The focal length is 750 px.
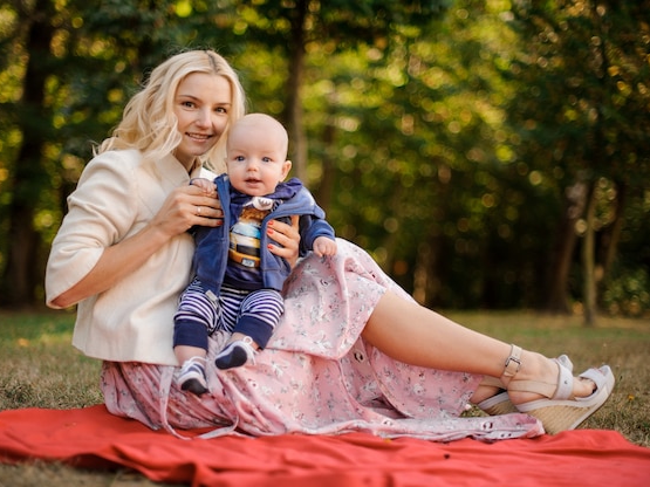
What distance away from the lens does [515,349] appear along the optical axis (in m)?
2.87

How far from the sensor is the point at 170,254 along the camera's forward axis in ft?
9.24

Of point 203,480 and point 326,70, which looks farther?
point 326,70

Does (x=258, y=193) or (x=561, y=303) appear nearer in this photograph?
(x=258, y=193)

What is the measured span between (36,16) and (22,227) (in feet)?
8.95

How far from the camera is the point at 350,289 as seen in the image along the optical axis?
282 centimetres

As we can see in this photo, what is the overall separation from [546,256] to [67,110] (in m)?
9.28

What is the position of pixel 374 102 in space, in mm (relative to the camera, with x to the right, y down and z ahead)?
(864, -2481, 13141)

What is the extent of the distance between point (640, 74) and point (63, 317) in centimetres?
662

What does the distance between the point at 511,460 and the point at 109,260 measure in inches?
60.8

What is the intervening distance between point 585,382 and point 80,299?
1952 mm

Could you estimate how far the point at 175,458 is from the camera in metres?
2.24

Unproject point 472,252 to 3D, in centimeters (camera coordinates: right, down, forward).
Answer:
(305, 18, 1551)

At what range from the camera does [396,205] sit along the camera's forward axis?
14.1 meters

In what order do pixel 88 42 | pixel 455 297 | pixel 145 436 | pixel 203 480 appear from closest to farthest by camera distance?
pixel 203 480 < pixel 145 436 < pixel 88 42 < pixel 455 297

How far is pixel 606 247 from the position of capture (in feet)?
40.4

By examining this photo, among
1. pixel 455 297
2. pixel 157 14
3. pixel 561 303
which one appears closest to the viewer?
pixel 157 14

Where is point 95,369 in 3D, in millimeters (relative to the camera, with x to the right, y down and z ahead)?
(-1367, 749, 4423)

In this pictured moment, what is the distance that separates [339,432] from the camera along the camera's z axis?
8.89 ft

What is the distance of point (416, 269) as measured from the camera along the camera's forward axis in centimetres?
1583

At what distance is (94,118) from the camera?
814 centimetres

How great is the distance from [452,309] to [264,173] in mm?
12874

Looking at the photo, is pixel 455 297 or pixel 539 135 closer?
pixel 539 135
